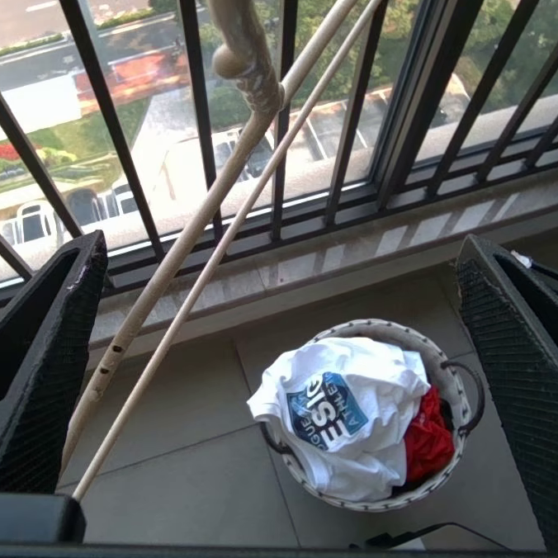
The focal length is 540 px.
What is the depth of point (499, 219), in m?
1.148
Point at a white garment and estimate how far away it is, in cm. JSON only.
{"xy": [342, 404], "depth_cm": 87.8}
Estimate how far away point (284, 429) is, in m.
0.912
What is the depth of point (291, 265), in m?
1.109
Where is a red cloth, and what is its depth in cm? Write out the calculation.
Location: (430, 441)
Edges: (426, 393), (431, 476)
Size in the image = √((431 - 426)² + (476 - 393)²) = 83 px
Real size ≈ 14.2 cm
Distance from the camera = focal length × real size / size in the image = 540 × 14.2 / 83 = 92.4 cm
